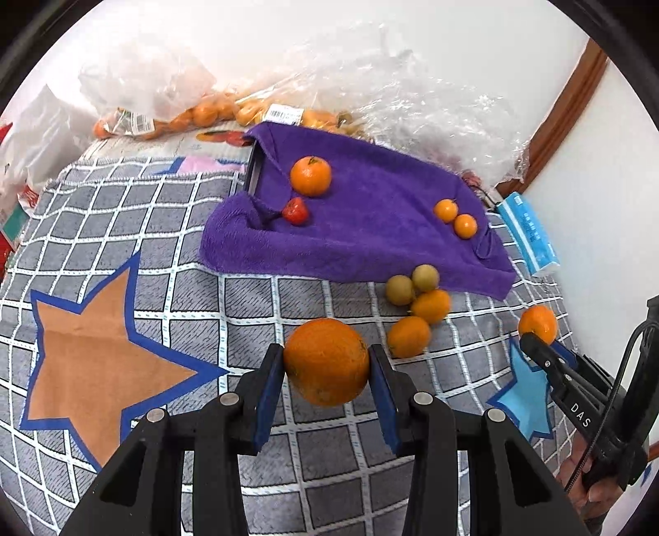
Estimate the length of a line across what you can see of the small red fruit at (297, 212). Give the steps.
Actual size: about 2.4 cm
Edges: (287, 202), (306, 221)
Size in the image = sqrt((306 - 287)^2 + (221 - 202)^2) = 27 px
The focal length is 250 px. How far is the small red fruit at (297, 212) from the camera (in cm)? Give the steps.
Distance = focal length * actual size / size in the image = 250 * 2.4 / 27 = 22.2 cm
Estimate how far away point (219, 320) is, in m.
0.160
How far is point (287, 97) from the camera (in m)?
0.298
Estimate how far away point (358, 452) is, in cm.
14.0
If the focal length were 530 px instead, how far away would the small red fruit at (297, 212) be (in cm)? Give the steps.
Distance = focal length * actual size / size in the image = 530 * 2.4 / 27 = 47.1 cm
